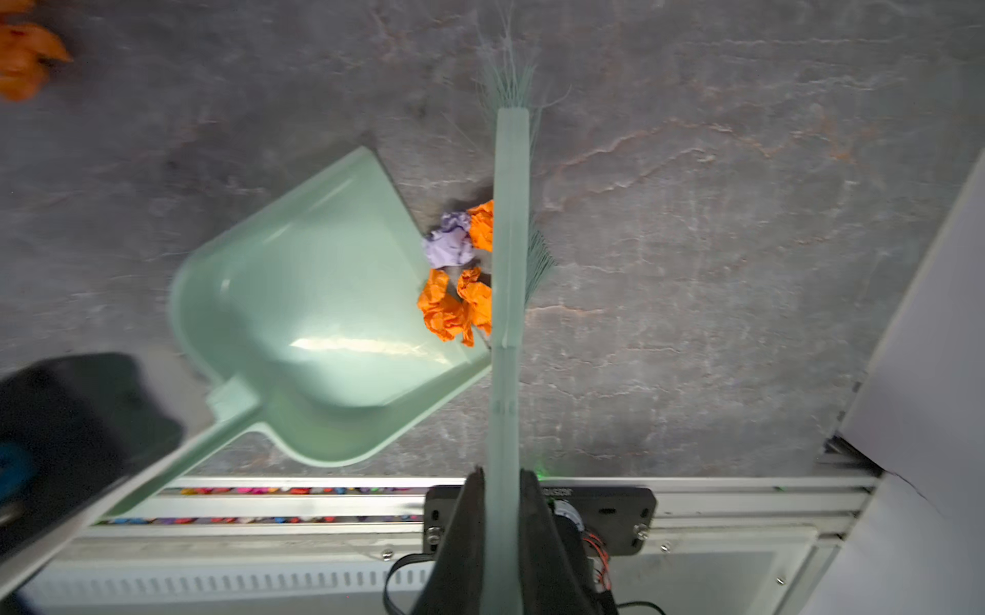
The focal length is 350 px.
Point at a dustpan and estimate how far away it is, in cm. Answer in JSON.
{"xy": [323, 362], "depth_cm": 22.0}
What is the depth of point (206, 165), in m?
0.183
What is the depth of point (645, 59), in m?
0.184
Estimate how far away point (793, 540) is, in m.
0.343
